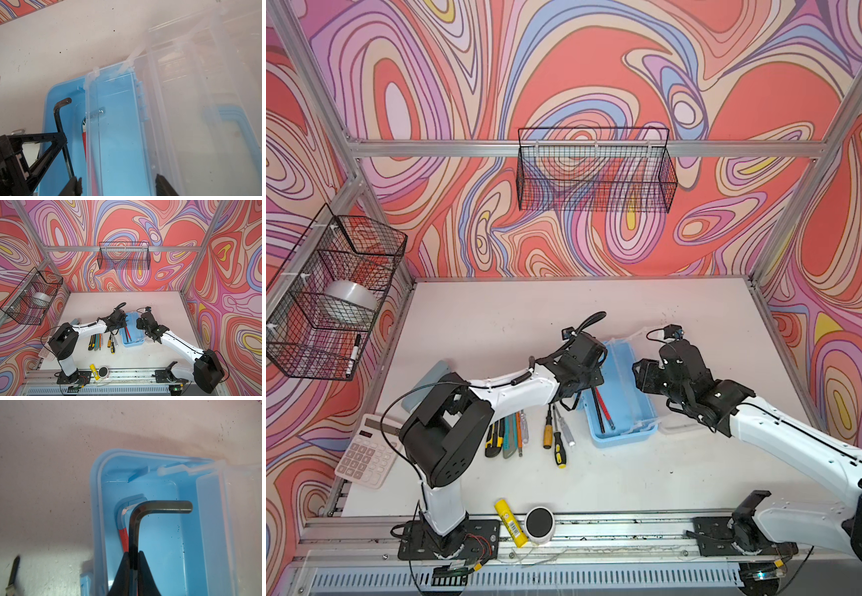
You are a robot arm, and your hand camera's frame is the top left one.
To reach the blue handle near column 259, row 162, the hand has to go right.
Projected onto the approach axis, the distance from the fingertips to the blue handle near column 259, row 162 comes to 6 cm.
